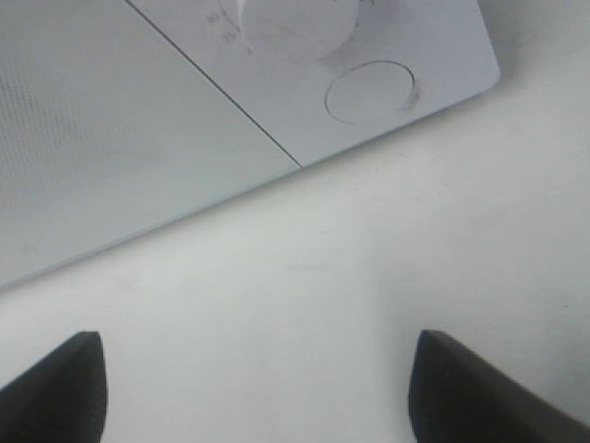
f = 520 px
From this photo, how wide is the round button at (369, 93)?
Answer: 3.5 cm
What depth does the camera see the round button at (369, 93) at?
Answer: 21.0 cm
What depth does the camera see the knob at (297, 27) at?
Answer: 16.0 cm
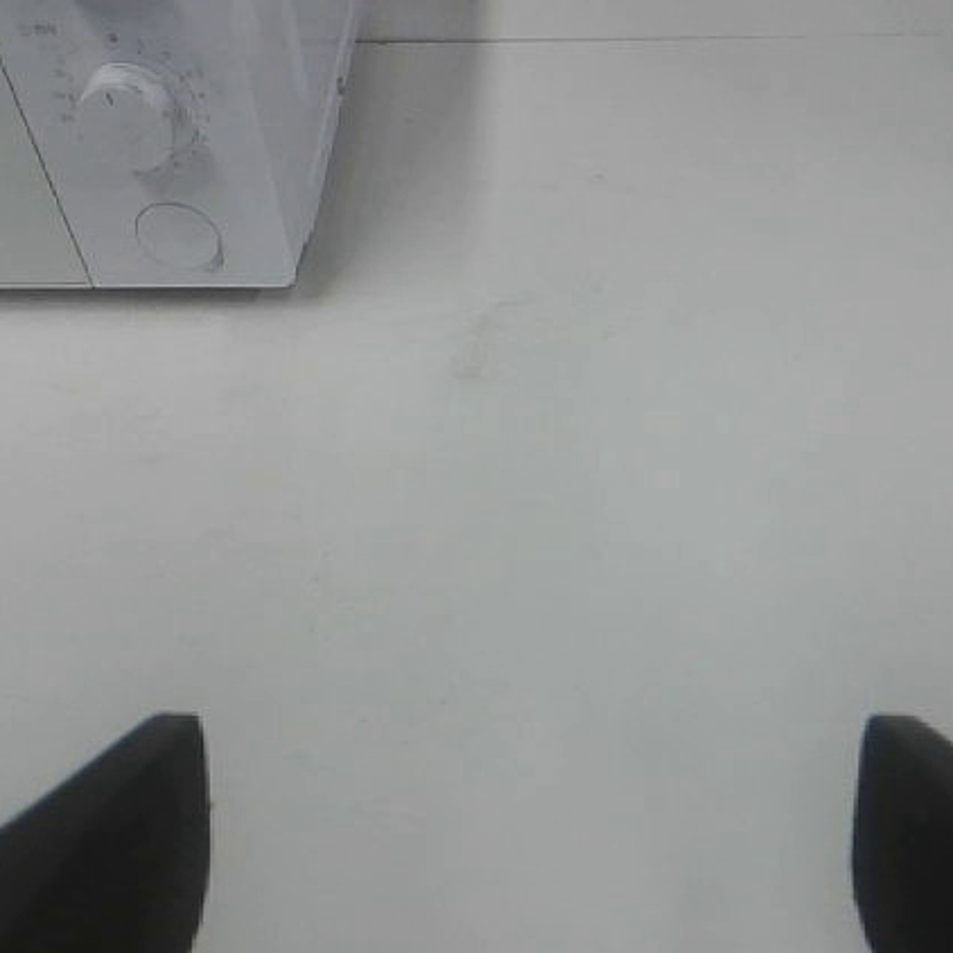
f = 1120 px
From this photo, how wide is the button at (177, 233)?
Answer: 3.6 cm
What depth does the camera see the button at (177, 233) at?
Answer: 49.3 cm
